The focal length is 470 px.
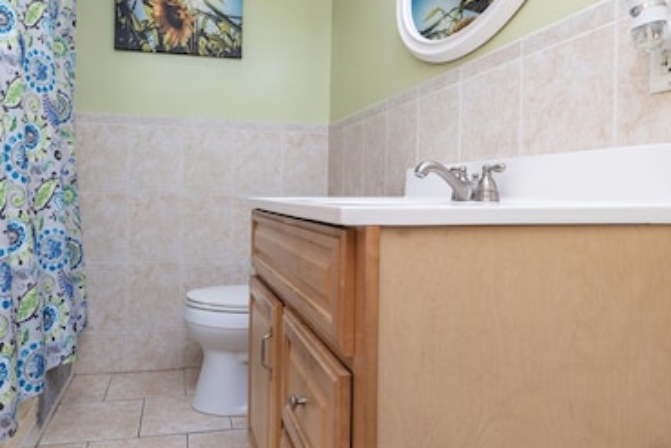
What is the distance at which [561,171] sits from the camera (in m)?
0.96

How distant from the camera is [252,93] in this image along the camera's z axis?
2.26 meters

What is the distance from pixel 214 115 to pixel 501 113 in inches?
57.6

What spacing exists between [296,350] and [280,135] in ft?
5.23

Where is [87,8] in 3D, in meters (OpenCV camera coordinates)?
(-1.14, -0.99, 2.00)

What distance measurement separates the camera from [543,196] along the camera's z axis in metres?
1.00

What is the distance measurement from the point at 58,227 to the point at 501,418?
1.46 metres

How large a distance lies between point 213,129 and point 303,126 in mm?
455

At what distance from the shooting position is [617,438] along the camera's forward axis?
2.40 feet

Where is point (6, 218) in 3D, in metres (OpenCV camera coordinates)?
(-0.79, -0.01, 1.06)

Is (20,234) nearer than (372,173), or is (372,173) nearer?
(20,234)

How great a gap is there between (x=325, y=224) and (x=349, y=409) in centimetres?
25

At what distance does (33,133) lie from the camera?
132cm

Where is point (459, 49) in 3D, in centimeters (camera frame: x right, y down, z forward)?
(32, -47, 128)

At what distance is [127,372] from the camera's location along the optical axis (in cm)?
216

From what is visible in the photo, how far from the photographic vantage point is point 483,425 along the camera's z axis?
2.17 ft

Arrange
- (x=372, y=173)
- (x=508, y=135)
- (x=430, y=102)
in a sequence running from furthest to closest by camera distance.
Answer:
(x=372, y=173)
(x=430, y=102)
(x=508, y=135)

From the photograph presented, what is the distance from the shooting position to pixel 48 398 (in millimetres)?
1706

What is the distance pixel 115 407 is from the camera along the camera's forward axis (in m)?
1.84

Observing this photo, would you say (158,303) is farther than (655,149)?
Yes

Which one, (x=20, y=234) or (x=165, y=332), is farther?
(x=165, y=332)

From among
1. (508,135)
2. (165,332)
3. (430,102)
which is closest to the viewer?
(508,135)

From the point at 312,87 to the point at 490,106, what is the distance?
1.33 metres
